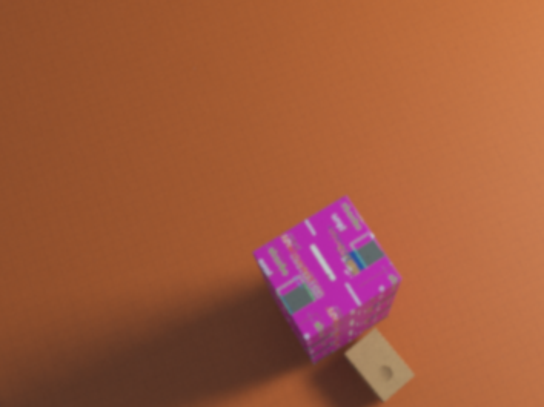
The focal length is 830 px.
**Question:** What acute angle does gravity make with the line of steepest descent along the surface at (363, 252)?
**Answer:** 90 deg

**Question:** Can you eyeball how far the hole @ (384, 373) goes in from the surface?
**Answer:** 0.4 cm

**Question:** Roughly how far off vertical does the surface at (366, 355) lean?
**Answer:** 90 deg

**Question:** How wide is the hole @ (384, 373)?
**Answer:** 1.6 cm

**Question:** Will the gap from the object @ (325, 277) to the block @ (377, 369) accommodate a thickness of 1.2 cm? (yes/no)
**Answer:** no

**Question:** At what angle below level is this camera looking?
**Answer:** 74 deg

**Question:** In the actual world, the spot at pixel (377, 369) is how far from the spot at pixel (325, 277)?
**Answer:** 20.6 cm

